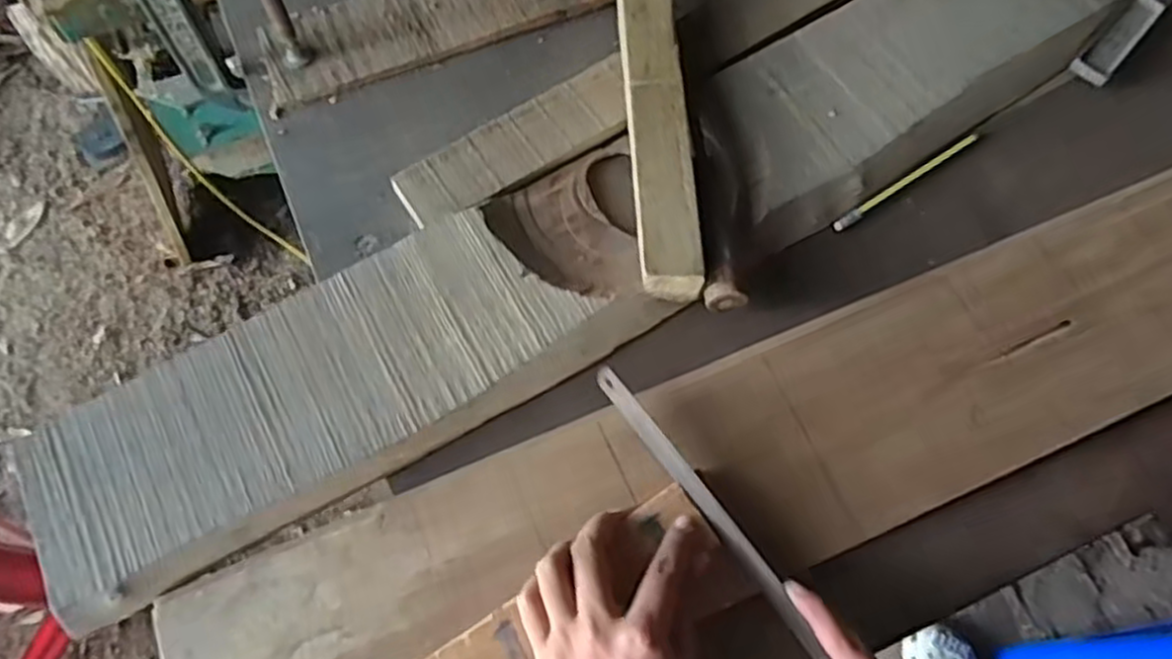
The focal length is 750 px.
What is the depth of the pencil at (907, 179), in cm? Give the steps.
Opposite edges: (833, 230), (977, 134)
Physical size across the view ≈ 12.4 cm
Size in pixels = √((977 − 833)² + (230 − 134)²) = 173 px
Depth = focal length × physical size ÷ size in pixels = 750 × 12.4 ÷ 173 = 53.8 cm
